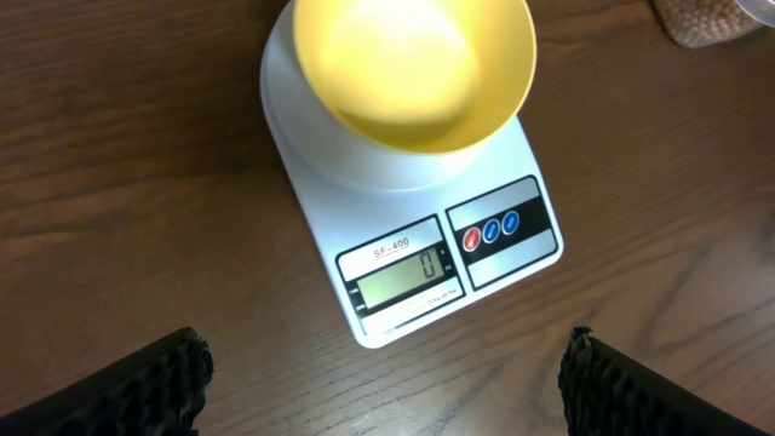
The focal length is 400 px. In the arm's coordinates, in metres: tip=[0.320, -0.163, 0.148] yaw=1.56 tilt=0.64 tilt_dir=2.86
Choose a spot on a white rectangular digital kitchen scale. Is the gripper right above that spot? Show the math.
White rectangular digital kitchen scale: pixel (317, 207)
Spot straight below the gripper: (341, 311)
Gap right in the image ≈ -0.016 m
Gap up in the image ≈ 0.060 m
Image right, in the arm's axes = (cos(yaw), sin(yaw)) = (cos(1.56), sin(1.56)) = (0.011, 1.000)
Image up, in the arm's axes = (-sin(yaw), cos(yaw)) = (-1.000, 0.011)
Move = gap right × image right + gap up × image up = -0.016 × (0.011, 1.000) + 0.060 × (-1.000, 0.011) = (-0.060, -0.015) m
New position = tip + move = (0.320, -0.163) + (-0.060, -0.015) = (0.260, -0.178) m
Length of the move = √((-0.060)² + (-0.015)²) = 0.062 m
Lined up (within 0.02 m)? 0.062 ≥ 0.02, so no
